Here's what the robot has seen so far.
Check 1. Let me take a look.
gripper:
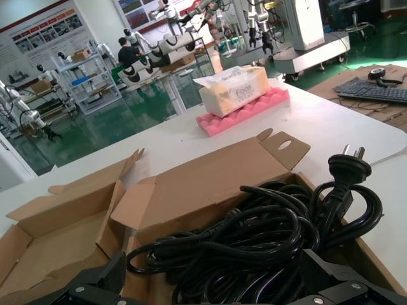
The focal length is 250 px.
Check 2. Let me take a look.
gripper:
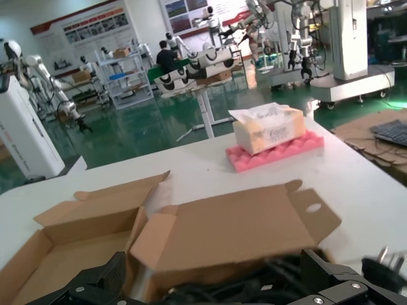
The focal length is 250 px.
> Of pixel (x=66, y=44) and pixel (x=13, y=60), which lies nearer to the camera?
pixel (x=13, y=60)
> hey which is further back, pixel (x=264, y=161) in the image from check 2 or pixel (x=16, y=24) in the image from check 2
pixel (x=16, y=24) in the image from check 2
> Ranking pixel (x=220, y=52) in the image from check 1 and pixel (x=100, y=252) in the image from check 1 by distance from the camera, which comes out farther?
pixel (x=220, y=52) in the image from check 1
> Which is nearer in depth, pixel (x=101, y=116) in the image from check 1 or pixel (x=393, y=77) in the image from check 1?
pixel (x=393, y=77) in the image from check 1
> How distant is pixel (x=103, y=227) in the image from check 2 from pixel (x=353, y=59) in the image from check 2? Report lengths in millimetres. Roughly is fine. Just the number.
2323
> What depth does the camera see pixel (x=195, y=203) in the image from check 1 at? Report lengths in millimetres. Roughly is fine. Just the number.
361
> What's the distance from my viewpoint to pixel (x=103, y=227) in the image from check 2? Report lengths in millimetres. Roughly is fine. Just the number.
534
